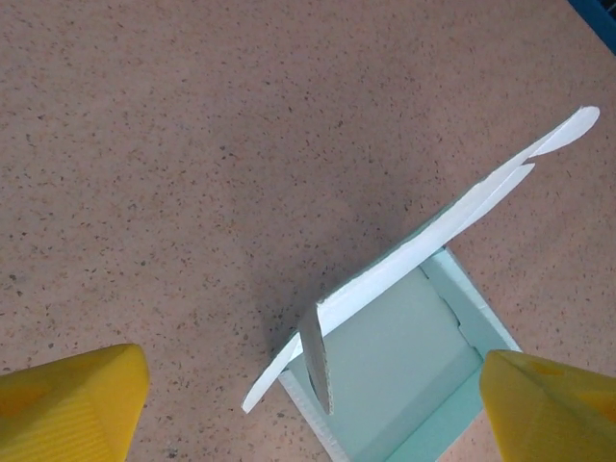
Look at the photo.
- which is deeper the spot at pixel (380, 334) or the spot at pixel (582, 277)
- Of the two, the spot at pixel (380, 334) and the spot at pixel (582, 277), the farther is the spot at pixel (582, 277).
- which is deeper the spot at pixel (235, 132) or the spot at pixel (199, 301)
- Of the two, the spot at pixel (235, 132) and the spot at pixel (199, 301), the farther is the spot at pixel (235, 132).
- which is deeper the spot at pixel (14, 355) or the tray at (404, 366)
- Of the two, the spot at pixel (14, 355) and the tray at (404, 366), the farther is the tray at (404, 366).
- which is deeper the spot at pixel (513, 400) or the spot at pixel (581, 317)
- Of the two, the spot at pixel (513, 400) and the spot at pixel (581, 317), the farther is the spot at pixel (581, 317).
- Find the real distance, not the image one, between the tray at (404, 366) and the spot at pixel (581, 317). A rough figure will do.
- The tray at (404, 366) and the spot at pixel (581, 317) sit about 189 mm from each other.
